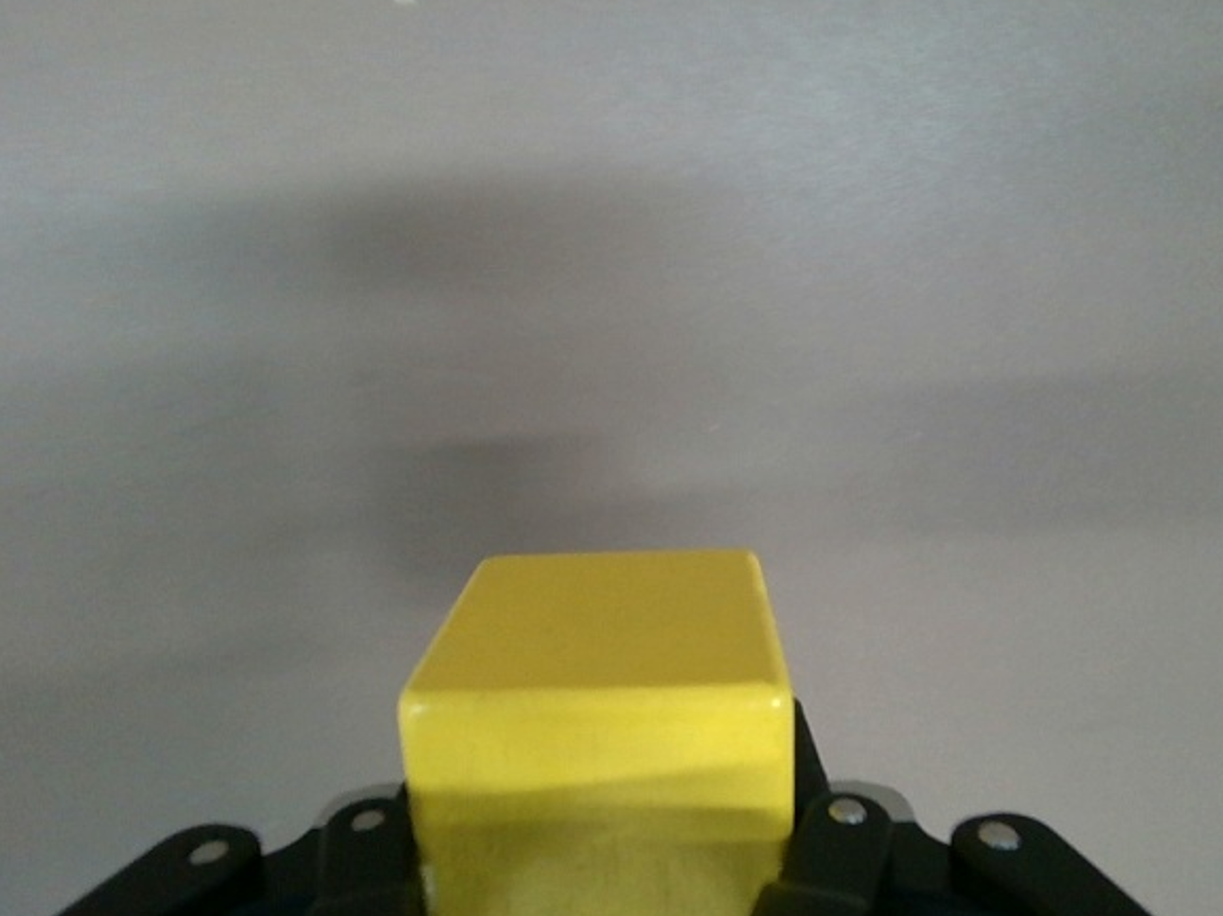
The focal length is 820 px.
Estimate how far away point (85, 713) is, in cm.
28.0
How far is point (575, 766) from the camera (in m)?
0.104
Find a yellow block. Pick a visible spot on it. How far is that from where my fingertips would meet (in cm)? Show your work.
Where the fingertips would meet: pixel (627, 736), depth: about 16.4 cm
Yellow block: pixel (598, 700), depth: about 10.3 cm
Ahead = object depth - fingertip depth = 10.3 - 16.4 = -6.1 cm
Right of the fingertips: about 0.0 cm
Down from the fingertips: about -2.7 cm
Total distance = sqrt(ahead^2 + right^2 + down^2) = sqrt((-6.1)^2 + 0.0^2 + (-2.7)^2) = 6.7 cm
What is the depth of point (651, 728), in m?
0.103
